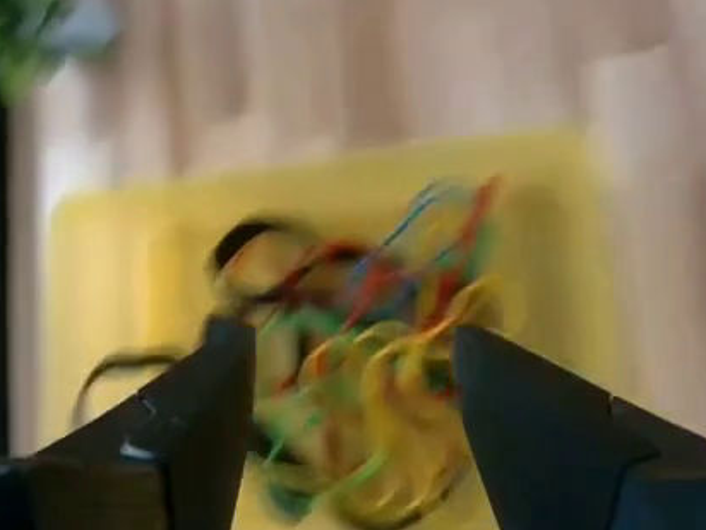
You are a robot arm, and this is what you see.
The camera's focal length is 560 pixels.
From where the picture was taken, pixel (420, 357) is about 251 millimetres away.
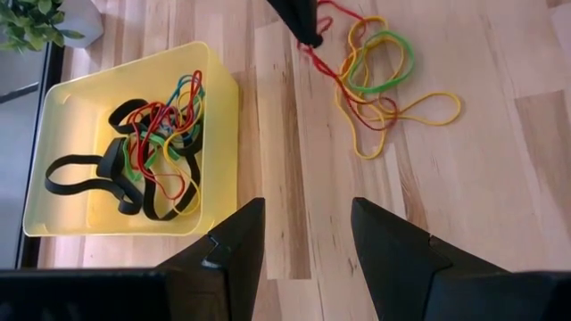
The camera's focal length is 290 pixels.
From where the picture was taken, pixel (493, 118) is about 227 millimetres away.
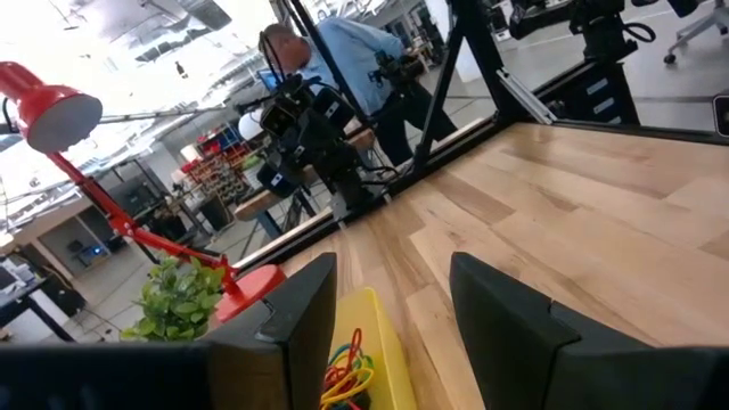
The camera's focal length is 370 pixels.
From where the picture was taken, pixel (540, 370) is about 63 millimetres away.
